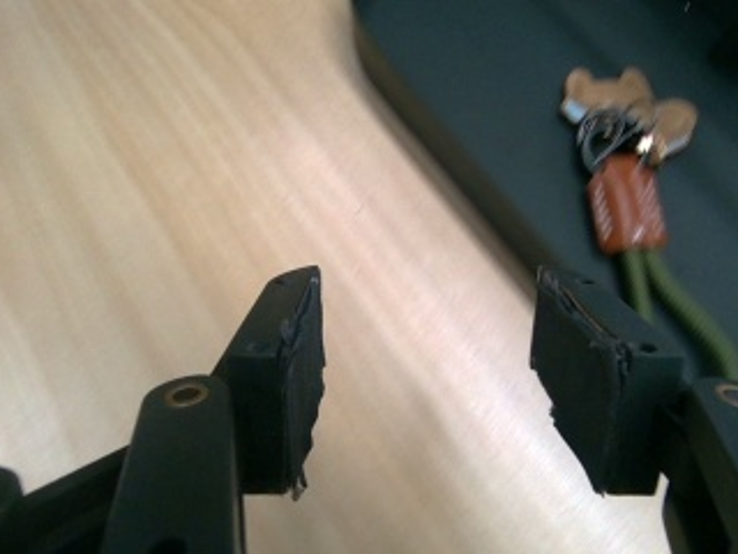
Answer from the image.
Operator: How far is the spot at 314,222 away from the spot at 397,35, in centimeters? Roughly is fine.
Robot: 10 centimeters.
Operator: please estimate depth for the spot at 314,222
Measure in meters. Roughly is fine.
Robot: 0.21 meters.
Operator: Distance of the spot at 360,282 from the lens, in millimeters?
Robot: 199 millimeters.
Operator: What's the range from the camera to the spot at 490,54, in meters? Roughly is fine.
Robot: 0.23 meters.
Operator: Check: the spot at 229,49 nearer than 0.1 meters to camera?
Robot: No.
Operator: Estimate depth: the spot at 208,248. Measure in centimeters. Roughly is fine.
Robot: 21 centimeters.
